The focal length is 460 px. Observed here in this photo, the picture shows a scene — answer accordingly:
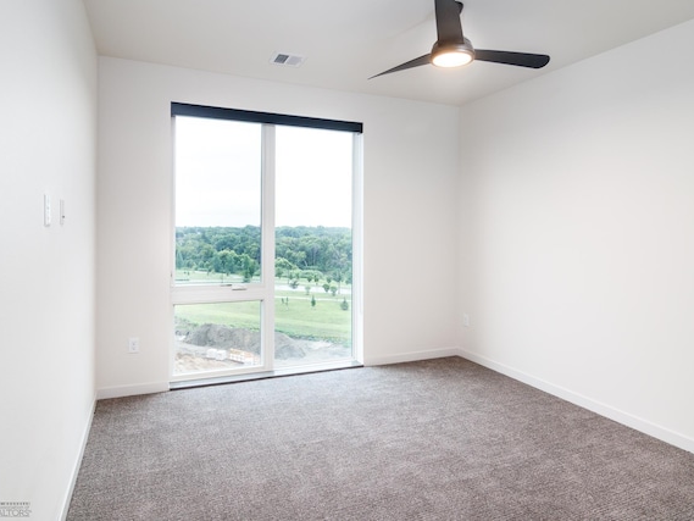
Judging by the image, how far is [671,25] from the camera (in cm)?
291

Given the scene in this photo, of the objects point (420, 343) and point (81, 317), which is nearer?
point (81, 317)

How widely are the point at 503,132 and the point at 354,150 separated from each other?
1.43 meters

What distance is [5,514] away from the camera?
1.23m

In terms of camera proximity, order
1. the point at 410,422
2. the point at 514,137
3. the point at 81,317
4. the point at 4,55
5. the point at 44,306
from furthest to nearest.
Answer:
1. the point at 514,137
2. the point at 410,422
3. the point at 81,317
4. the point at 44,306
5. the point at 4,55

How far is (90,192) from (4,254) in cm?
215

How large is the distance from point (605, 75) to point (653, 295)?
63.9 inches

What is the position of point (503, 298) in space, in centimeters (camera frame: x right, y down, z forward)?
(148, 36, 438)

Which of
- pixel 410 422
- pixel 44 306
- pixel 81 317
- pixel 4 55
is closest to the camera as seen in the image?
pixel 4 55

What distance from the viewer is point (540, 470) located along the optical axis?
2.57 m

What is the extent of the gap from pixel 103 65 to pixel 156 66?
1.27 feet

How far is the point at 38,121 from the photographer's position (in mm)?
1638

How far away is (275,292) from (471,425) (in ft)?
6.84

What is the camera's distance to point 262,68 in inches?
150

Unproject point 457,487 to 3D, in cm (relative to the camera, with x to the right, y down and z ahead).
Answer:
(58, 118, 241)

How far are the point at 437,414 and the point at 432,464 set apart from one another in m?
0.75

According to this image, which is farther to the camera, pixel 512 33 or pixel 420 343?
pixel 420 343

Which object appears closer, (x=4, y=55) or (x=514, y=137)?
(x=4, y=55)

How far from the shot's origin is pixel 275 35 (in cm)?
318

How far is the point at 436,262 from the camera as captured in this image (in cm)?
489

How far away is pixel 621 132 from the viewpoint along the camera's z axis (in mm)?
3276

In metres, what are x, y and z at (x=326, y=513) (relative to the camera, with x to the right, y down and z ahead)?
(-0.10, 1.19, 2.18)

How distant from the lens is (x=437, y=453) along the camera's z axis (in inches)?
109
